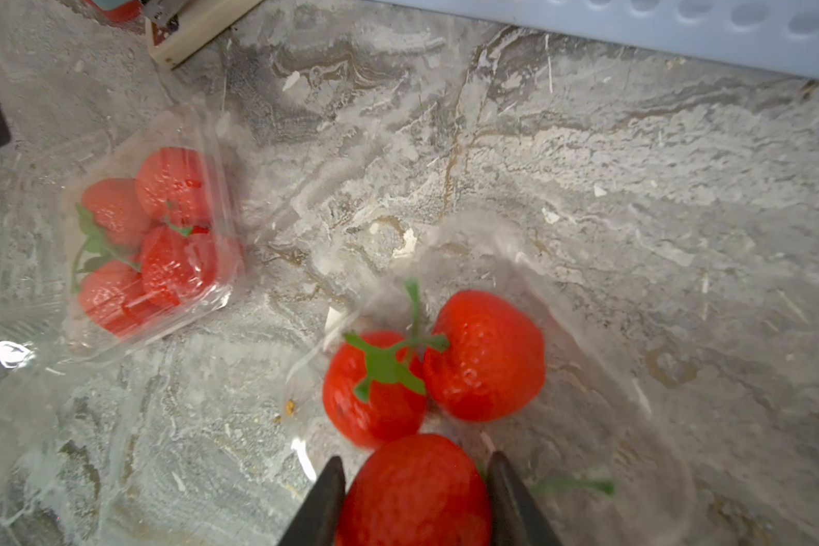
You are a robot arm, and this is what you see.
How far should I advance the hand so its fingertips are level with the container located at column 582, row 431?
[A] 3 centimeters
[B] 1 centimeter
[A] 3 centimeters

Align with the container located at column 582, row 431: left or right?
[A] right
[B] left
[A] right

